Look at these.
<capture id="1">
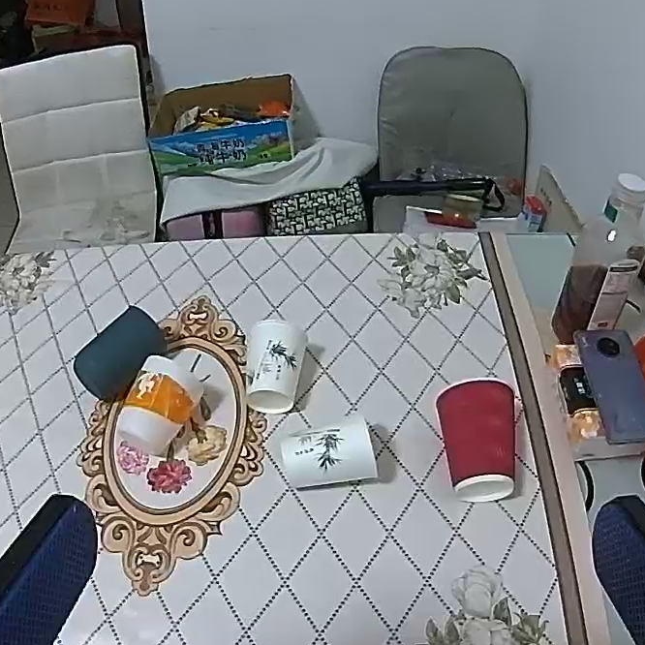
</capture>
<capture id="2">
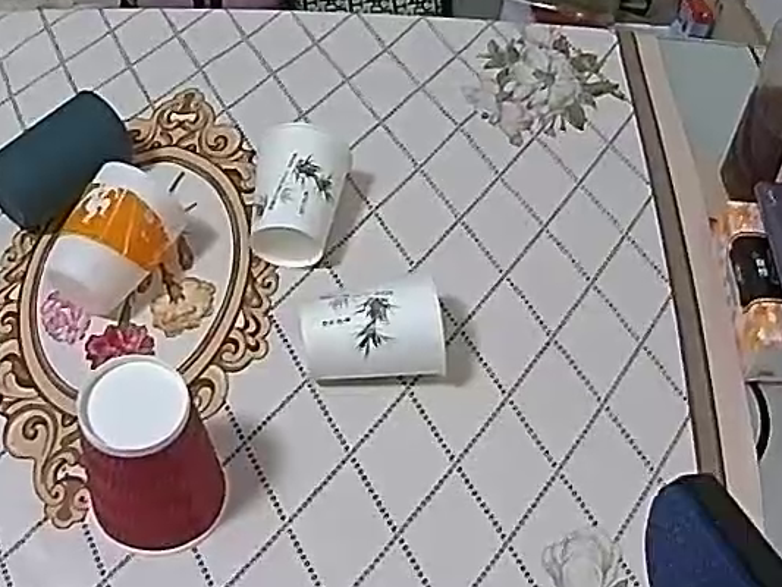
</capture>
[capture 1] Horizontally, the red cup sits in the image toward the right.
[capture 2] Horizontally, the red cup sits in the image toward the left.
